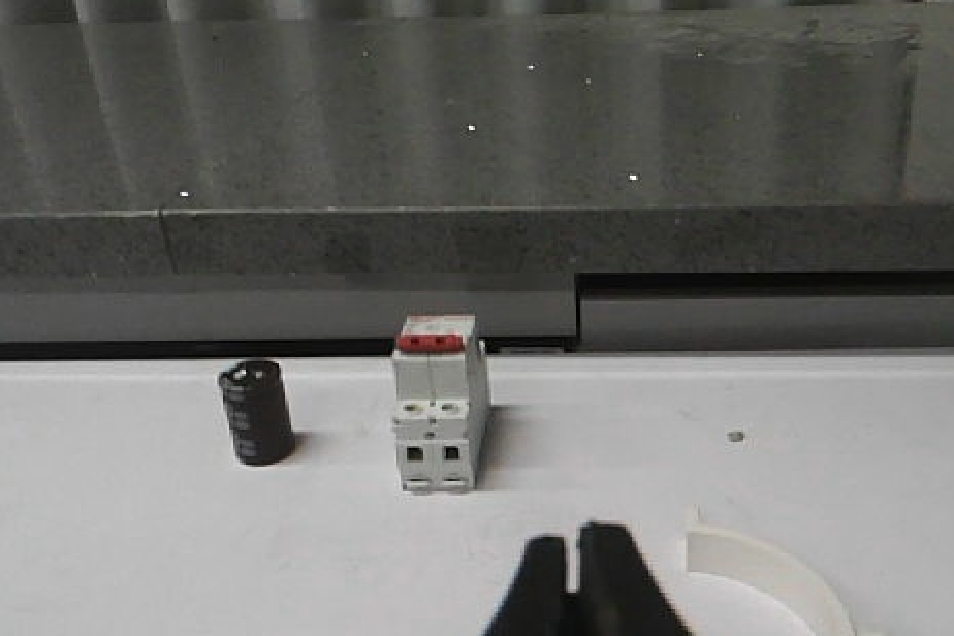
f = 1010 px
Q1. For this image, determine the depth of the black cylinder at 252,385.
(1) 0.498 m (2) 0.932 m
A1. (1) 0.498 m

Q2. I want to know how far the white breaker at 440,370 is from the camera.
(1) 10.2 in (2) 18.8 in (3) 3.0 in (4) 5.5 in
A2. (2) 18.8 in

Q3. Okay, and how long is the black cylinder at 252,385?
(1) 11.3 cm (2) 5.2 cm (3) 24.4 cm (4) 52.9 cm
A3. (2) 5.2 cm

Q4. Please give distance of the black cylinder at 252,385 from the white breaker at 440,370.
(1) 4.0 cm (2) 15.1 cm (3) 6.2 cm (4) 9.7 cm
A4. (4) 9.7 cm

